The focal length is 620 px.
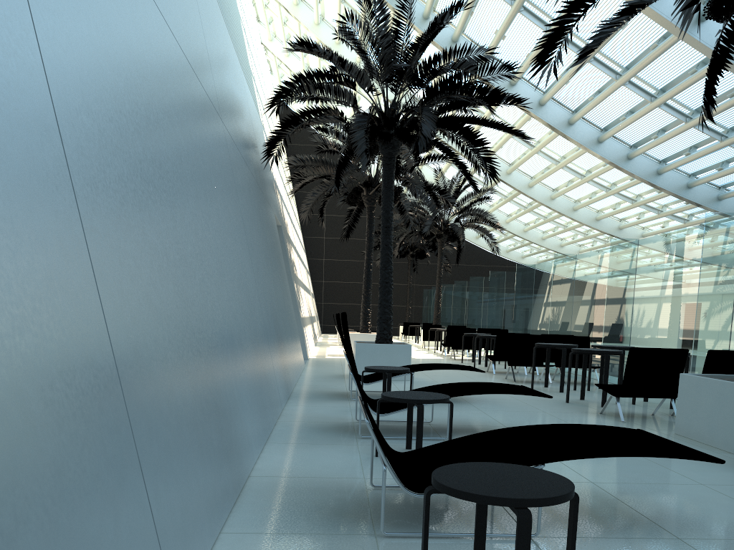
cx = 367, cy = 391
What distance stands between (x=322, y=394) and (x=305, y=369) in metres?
4.00

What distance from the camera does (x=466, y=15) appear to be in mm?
15147

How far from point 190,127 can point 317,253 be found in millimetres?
31362

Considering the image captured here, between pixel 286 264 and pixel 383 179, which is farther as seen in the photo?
pixel 286 264

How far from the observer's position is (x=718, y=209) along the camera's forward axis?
17595 mm

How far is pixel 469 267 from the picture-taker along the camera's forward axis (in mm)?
36073

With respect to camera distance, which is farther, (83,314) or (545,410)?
(545,410)

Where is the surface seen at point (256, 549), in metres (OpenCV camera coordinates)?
(-0.53, 0.76, 3.01)

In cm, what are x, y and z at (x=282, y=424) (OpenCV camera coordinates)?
(-86, 34, 641)

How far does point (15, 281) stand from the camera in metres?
1.60

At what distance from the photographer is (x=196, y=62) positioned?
5.74 meters

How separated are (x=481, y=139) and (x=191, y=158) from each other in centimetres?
766

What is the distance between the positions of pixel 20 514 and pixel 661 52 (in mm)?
14600

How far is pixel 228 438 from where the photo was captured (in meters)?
3.88

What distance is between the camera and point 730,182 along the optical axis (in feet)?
56.3

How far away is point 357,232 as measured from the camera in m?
35.5

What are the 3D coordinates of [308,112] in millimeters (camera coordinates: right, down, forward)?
(-1008, -4806, 10778)

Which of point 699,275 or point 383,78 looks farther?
point 383,78

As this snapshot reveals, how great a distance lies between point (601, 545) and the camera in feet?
10.6

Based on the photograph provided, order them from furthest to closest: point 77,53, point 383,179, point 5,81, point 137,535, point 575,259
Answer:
point 575,259 → point 383,179 → point 77,53 → point 137,535 → point 5,81

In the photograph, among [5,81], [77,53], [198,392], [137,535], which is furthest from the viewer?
[198,392]

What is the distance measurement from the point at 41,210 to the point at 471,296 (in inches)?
838

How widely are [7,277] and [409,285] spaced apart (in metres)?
31.9
